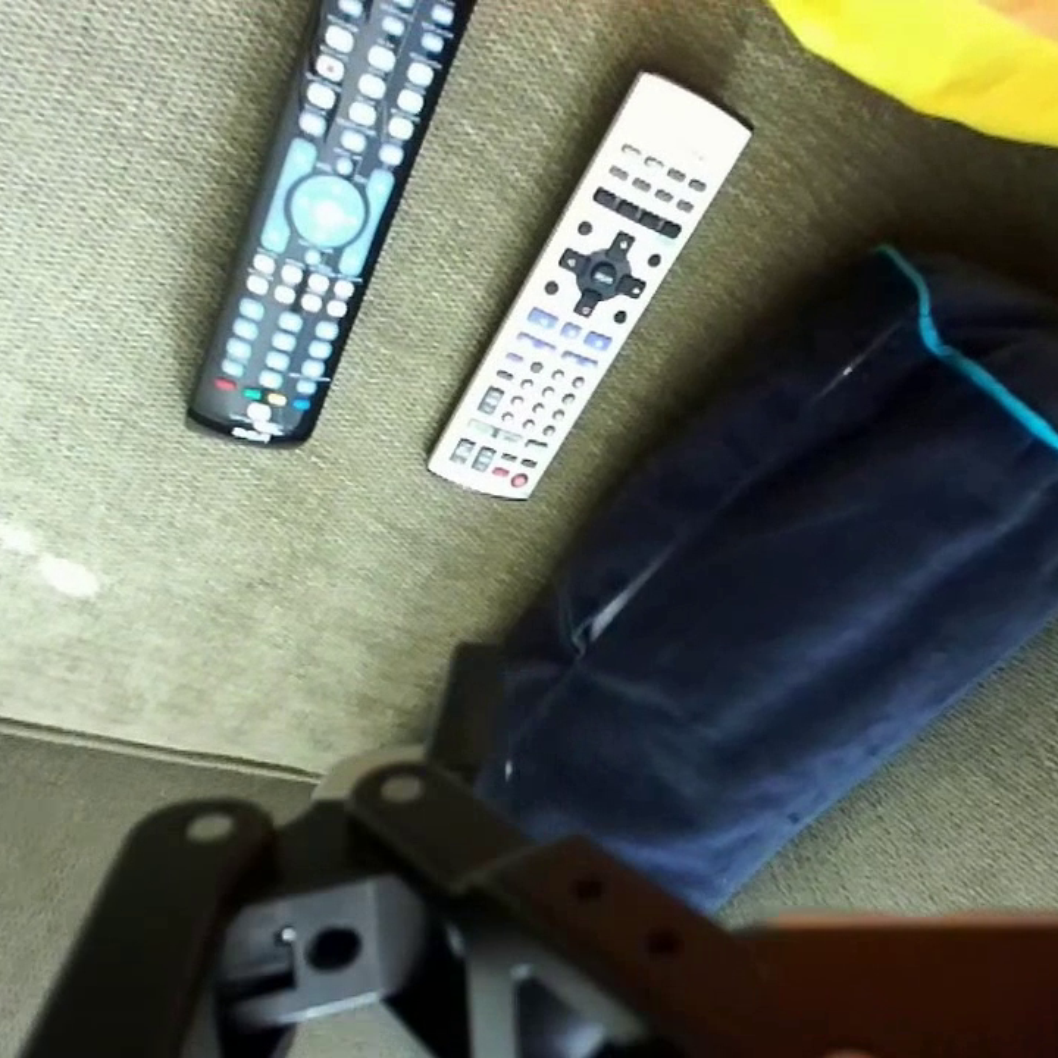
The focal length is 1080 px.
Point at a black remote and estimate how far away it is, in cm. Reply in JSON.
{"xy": [372, 71], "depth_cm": 35.9}
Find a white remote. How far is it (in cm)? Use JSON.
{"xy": [672, 144], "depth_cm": 40.0}
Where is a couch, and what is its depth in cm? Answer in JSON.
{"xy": [38, 614], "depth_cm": 48.5}
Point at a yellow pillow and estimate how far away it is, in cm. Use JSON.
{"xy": [939, 53], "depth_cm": 38.6}
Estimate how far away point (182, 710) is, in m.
0.543
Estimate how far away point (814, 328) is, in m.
0.441
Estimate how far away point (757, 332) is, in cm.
48.9
